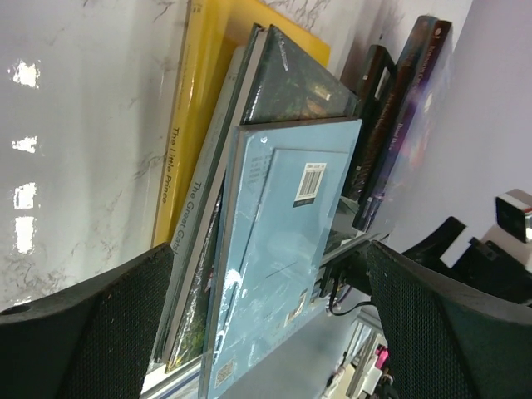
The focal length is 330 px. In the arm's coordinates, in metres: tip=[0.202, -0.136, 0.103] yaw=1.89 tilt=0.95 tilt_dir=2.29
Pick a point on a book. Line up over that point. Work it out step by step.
Book: pixel (220, 24)
Spot straight below the gripper: (143, 180)
Error right in the picture ≈ 0.058 m
Error up in the picture ≈ 0.083 m
Picture right, in the arm's axes = (cos(yaw), sin(yaw)) = (cos(1.89), sin(1.89)) = (-0.314, 0.949)
Picture up, in the arm's axes = (-sin(yaw), cos(yaw)) = (-0.949, -0.314)
Move = error right × picture right + error up × picture up = 0.058 × (-0.314, 0.949) + 0.083 × (-0.949, -0.314) = (-0.097, 0.029) m
Goal = tip + move = (0.202, -0.136) + (-0.097, 0.029) = (0.105, -0.107) m
Distance to move = √((-0.097)² + 0.029²) = 0.101 m
Already lined up (within 0.02 m)? 0.101 ≥ 0.02, so no
